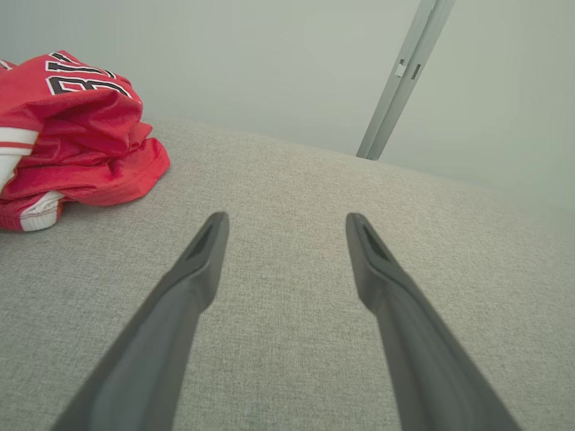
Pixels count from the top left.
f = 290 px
Point (272, 412) further away than point (501, 375)?
no
Which is farther from the spot the photo was taken from, point (238, 206) or point (355, 184)? Use a full sentence.
Of point (238, 206) and point (355, 184), the one sitting further away is point (355, 184).
Tell me the distance between the camera and point (329, 112). Use cm. Roughly is fine. Tell me briefly.
From the lens, point (329, 112) is about 62 centimetres away.
